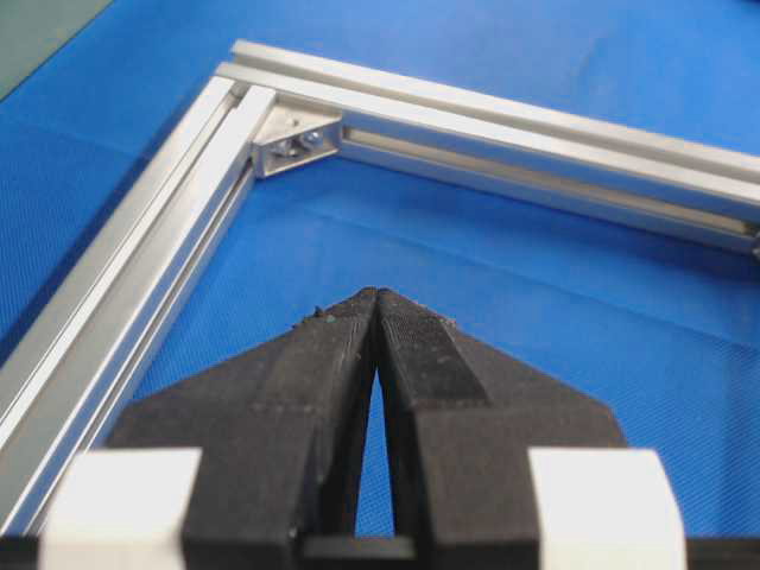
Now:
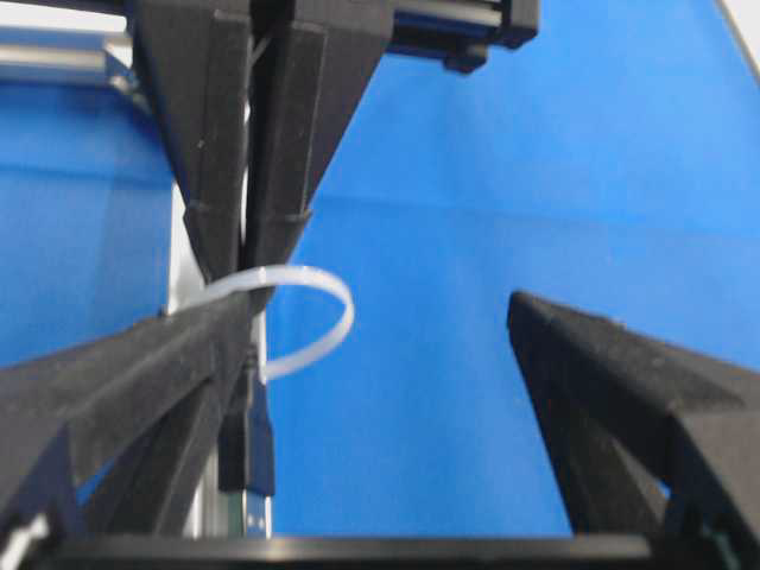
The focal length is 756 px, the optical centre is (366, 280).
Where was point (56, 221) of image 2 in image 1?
[716, 392]
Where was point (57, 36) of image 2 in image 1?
[718, 201]
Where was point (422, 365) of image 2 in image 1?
out of view
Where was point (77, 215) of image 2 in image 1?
[735, 390]
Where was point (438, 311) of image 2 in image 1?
out of view
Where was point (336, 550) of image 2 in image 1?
on the gripper
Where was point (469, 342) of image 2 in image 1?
out of view
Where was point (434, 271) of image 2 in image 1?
out of view
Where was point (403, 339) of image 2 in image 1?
out of view
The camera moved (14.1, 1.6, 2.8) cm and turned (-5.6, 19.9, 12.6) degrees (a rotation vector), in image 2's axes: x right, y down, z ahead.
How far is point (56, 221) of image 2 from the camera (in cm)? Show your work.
Same point in image 1: (716, 392)
Lens distortion: small
Without the rotation = (716, 392) rotated by (5.6, -19.9, -12.6) degrees = (438, 266)
Disparity in x = 438 - 56 = 382 px
Pixels from centre = 438 - 366 = 72 px
Depth = (focal length × move right - pixels from centre × move ahead) / disparity = (756 × 14.1 - 72 × 2.8) / 382 = (10659.6 - 201.6) / 382 = 10458 / 382 = 27.4 cm
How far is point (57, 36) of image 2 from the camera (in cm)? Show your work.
Same point in image 1: (718, 201)
Lens distortion: small
Without the rotation = (718, 201) rotated by (5.6, -19.9, -12.6) degrees = (407, 93)
Disparity in x = 407 - 57 = 350 px
Pixels from centre = 407 - 366 = 41 px
Depth = (focal length × move right - pixels from centre × move ahead) / disparity = (756 × 14.1 - 41 × 2.8) / 350 = (10659.6 - 114.8) / 350 = 10544.8 / 350 = 30.1 cm
